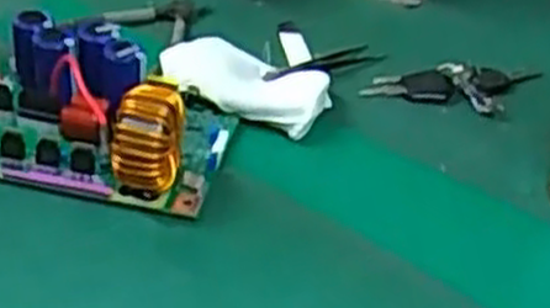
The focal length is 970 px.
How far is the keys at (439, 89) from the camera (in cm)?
80.5
